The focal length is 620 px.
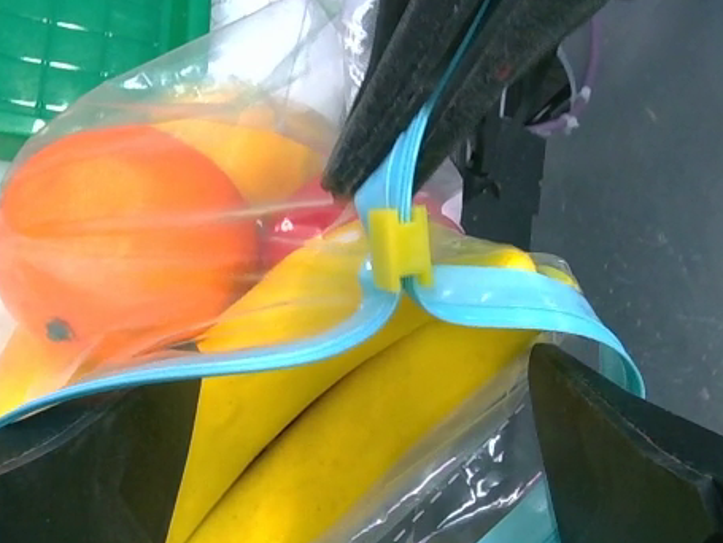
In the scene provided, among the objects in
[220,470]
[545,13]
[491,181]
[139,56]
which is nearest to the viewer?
[545,13]

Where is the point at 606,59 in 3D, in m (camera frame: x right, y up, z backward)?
(0.209, 0.181, -0.521)

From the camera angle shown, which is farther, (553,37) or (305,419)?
(305,419)

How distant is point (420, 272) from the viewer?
4.21 inches

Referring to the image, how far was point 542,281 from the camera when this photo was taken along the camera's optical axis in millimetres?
113

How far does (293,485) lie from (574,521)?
0.203 ft

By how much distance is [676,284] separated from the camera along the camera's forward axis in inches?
18.96

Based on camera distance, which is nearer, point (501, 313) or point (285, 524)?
point (501, 313)

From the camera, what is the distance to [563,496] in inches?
4.66

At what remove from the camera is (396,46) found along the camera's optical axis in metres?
0.103

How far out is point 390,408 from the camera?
0.473 feet

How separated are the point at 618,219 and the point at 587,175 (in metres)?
0.043

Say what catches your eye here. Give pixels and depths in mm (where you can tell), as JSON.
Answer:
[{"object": "orange fruit", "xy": [116, 246]}, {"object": "yellow slider", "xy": [398, 246], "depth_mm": 105}]

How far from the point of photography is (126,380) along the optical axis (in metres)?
0.110

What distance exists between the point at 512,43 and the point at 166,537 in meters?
0.114

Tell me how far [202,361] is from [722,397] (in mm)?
482

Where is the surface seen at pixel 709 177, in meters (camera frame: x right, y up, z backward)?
(0.307, 0.083, -0.533)

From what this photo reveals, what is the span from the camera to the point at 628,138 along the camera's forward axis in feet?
1.657
